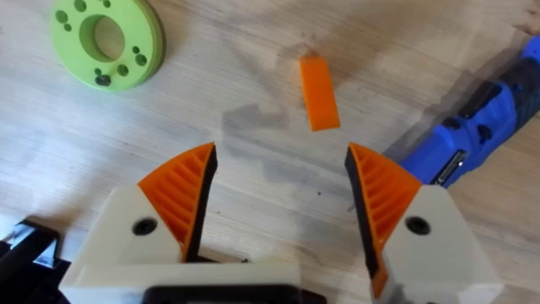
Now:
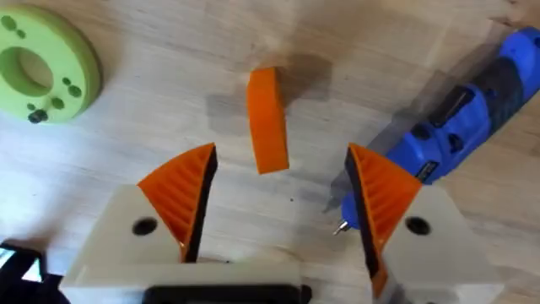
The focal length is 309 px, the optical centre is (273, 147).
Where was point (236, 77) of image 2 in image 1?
[285, 62]
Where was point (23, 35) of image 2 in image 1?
[108, 5]
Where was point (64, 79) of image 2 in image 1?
[134, 48]
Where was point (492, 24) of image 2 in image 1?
[515, 31]
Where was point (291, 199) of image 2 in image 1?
[319, 193]
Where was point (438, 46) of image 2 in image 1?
[466, 48]
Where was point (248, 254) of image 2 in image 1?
[269, 252]
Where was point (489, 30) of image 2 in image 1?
[513, 37]
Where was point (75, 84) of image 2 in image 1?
[143, 53]
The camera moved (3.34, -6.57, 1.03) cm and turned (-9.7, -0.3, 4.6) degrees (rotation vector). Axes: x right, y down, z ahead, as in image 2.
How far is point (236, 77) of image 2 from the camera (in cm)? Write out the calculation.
Same point in image 1: (285, 62)
Lens distortion: small
Without the rotation = (285, 62) rotated by (9.7, 0.3, -4.6) degrees = (278, 2)
Disparity in y = 2 - 77 = -75 px
Pixels from centre = 2 - 147 = -145 px
Depth = (focal length × move down - pixels from centre × move ahead) / disparity = (309 × (-6.57) - (-145) × 1.03) / (-75) = (-2030.13 - (-149.35)) / (-75) = -1880.78 / (-75) = 25.1 cm
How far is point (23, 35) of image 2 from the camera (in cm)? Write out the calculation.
Same point in image 1: (108, 5)
Lens distortion: small
Without the rotation = (108, 5) rotated by (9.7, 0.3, -4.6) degrees = (80, -48)
Disparity in y = -48 - 35 = -83 px
Pixels from centre = -48 - 147 = -195 px
Depth = (focal length × move down - pixels from centre × move ahead) / disparity = (309 × (-6.57) - (-195) × 1.03) / (-83) = (-2030.13 - (-200.85)) / (-83) = -1829.28 / (-83) = 22.0 cm
